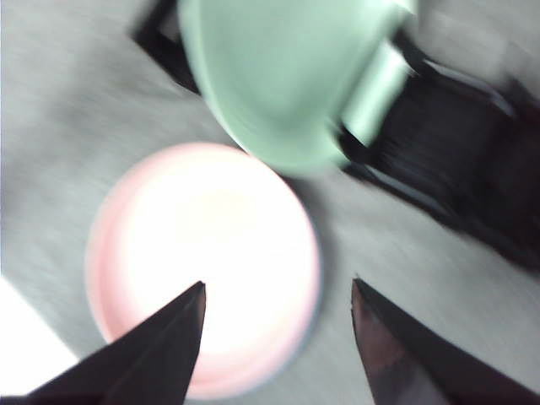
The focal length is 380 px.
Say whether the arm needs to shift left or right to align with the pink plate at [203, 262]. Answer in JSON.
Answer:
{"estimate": "left"}
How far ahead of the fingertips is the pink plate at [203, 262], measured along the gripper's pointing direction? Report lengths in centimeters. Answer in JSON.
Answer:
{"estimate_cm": 19.1}
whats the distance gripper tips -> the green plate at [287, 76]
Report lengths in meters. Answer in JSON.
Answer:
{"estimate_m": 0.206}
